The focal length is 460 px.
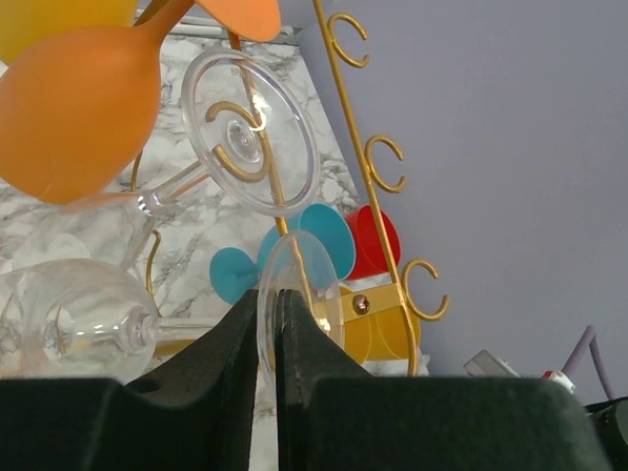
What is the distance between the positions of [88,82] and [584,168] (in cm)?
64.4

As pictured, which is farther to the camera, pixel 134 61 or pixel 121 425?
pixel 134 61

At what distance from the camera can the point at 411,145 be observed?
790 mm

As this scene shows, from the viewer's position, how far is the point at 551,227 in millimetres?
685

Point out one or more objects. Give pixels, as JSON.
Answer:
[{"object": "orange wine glass", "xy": [66, 115]}]

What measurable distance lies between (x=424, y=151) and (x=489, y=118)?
11.7 cm

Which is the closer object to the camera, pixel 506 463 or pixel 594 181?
pixel 506 463

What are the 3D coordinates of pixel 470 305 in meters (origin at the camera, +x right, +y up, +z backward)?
(0.267, -0.120, -0.791)

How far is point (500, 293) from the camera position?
29.76 inches

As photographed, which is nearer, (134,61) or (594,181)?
(134,61)

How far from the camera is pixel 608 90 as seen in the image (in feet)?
1.986

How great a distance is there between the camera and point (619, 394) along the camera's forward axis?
681 millimetres

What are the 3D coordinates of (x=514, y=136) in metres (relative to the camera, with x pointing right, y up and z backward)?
(0.296, 0.147, -0.687)

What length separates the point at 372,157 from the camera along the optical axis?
842 mm

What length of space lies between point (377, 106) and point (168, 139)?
39.9 cm

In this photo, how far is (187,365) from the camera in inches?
3.23

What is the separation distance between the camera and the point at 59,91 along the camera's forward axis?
215mm

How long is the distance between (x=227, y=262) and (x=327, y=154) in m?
0.315
